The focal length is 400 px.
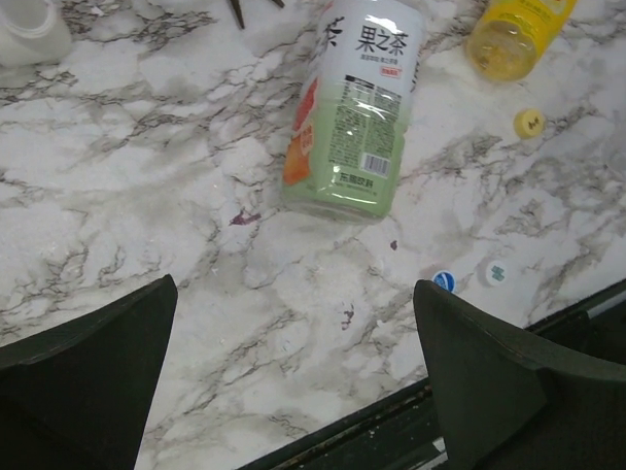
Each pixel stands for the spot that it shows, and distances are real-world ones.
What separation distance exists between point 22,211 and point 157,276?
11.0 centimetres

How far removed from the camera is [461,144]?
417 mm

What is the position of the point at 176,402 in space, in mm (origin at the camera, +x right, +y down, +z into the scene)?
(-116, 142, 340)

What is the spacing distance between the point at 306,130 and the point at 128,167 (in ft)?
0.483

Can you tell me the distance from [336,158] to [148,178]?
0.156 meters

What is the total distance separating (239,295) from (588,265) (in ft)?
1.341

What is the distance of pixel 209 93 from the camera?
0.342m

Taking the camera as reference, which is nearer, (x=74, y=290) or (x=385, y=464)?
(x=74, y=290)

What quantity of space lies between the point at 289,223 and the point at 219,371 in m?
0.144

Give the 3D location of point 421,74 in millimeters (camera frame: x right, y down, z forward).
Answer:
(108, -160, 402)

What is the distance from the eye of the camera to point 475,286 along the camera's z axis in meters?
0.426

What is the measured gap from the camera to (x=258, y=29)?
13.91 inches

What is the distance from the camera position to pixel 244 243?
35.4 centimetres

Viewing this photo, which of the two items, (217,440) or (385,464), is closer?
(217,440)

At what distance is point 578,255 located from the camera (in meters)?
0.468

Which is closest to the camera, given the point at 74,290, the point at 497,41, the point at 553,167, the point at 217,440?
the point at 74,290

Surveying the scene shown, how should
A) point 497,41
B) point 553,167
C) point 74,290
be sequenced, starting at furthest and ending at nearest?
point 553,167, point 497,41, point 74,290

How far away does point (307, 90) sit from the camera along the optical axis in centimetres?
32.4

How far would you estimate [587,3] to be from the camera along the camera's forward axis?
46.4 cm

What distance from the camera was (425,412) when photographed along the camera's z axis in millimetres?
412

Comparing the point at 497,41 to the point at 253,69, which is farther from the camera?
the point at 497,41

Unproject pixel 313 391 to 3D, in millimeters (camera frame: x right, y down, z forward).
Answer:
(0, 146, 376)

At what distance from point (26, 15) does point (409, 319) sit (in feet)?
1.258
